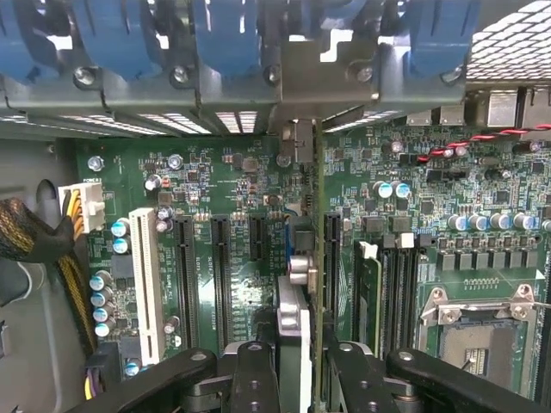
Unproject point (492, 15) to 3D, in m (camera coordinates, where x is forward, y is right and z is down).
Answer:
(0.080, 0.052, -0.046)

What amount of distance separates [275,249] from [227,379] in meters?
0.102

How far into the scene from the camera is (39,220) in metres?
0.139

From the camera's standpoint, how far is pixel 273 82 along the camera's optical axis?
0.247 feet

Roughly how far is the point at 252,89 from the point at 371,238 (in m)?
0.141

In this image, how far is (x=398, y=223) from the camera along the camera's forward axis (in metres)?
0.192

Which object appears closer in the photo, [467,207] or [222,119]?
[222,119]

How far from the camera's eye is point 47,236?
0.128m

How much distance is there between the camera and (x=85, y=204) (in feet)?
0.527

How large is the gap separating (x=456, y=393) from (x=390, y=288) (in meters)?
0.118

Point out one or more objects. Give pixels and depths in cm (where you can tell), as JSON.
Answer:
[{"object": "blue clips", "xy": [225, 35], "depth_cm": 6.1}, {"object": "gpu", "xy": [318, 259]}]

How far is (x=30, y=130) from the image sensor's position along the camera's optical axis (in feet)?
0.398

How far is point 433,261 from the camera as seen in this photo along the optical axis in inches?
7.89

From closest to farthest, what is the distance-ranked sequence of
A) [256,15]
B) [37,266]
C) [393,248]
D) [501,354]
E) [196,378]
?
[256,15], [196,378], [37,266], [393,248], [501,354]

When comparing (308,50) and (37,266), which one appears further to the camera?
(37,266)

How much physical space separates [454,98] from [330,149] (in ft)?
0.355

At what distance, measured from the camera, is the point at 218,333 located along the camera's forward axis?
19.7 centimetres

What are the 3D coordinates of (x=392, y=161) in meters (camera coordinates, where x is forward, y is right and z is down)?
(0.190, 0.066, -0.028)
